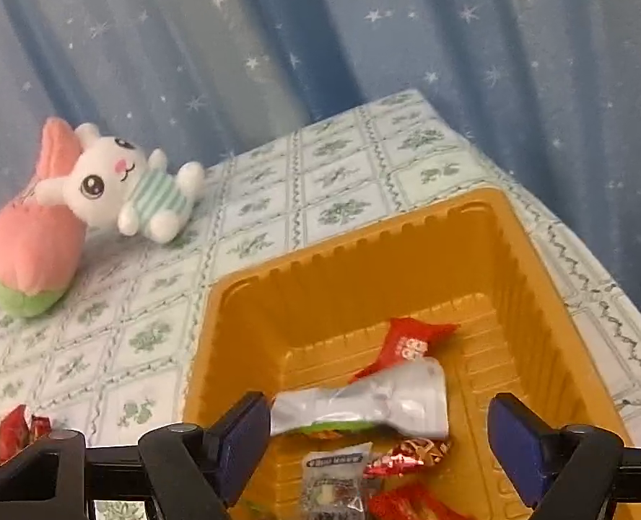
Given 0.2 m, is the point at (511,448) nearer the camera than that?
Yep.

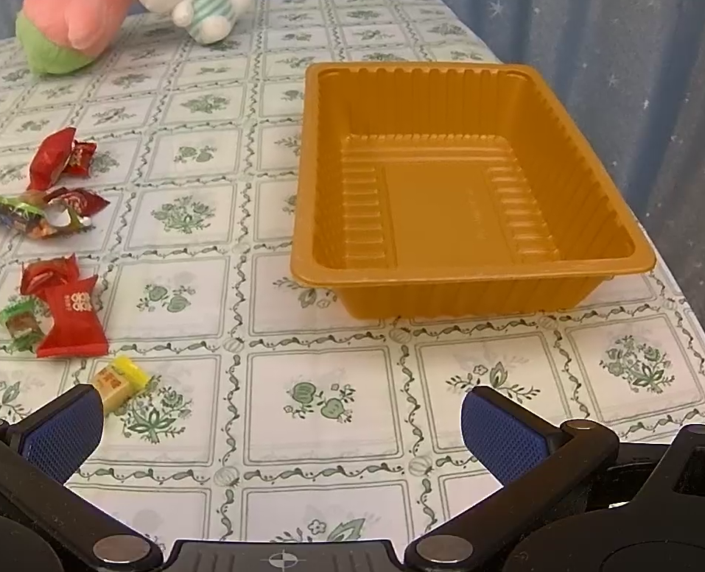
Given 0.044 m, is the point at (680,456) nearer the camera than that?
Nope.

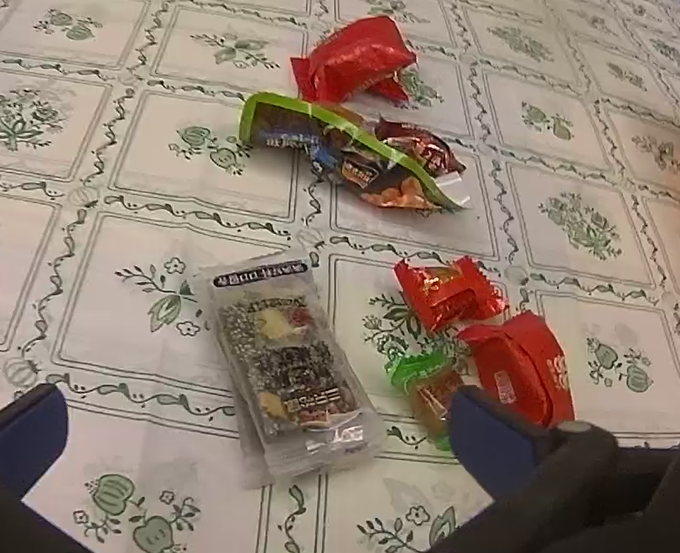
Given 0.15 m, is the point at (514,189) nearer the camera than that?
Nope.

